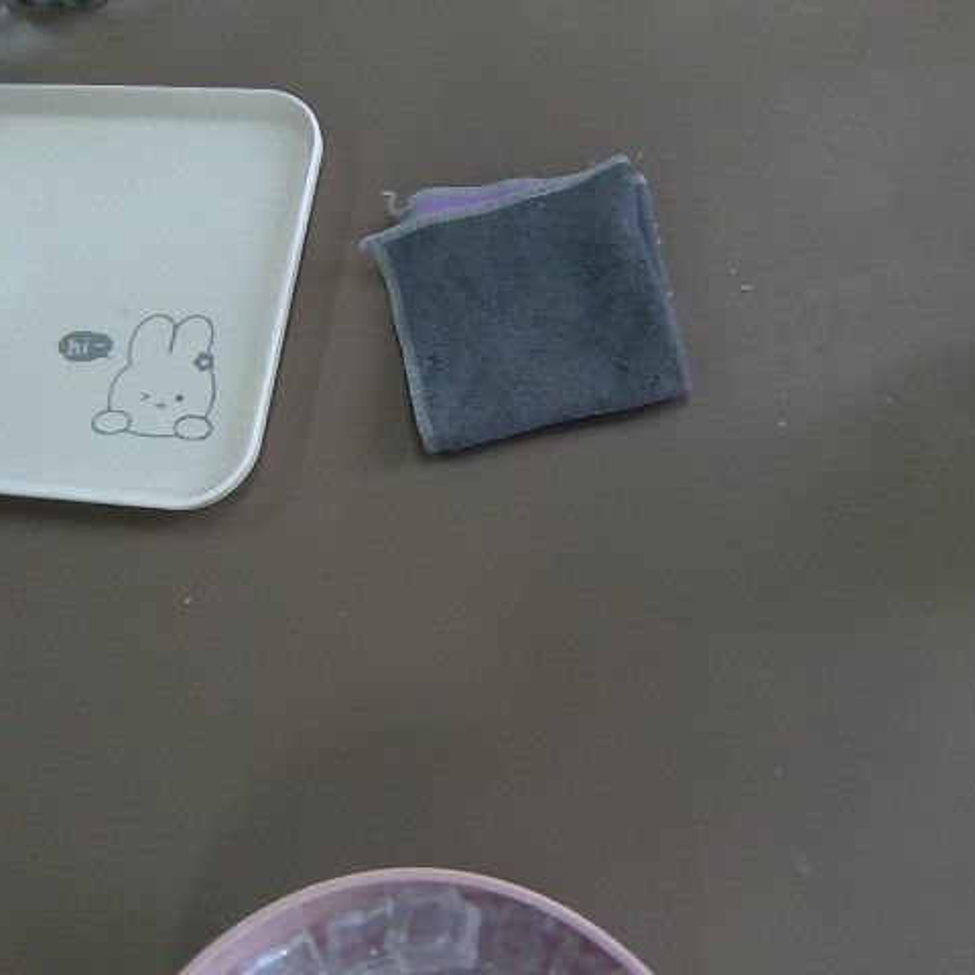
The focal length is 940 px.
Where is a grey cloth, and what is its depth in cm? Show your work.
Location: (527, 285)
Opposite edges: (397, 330), (661, 267)
Span in pixels = √((661 − 397)² + (330 − 267)²) = 271 px
Actual span ≈ 12.5 cm
Distance from the camera = focal length × actual span / span in pixels = 940 × 12.5 / 271 = 43.4 cm
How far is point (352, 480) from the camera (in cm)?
42.3
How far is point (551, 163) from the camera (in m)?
0.460
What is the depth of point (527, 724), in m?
0.384
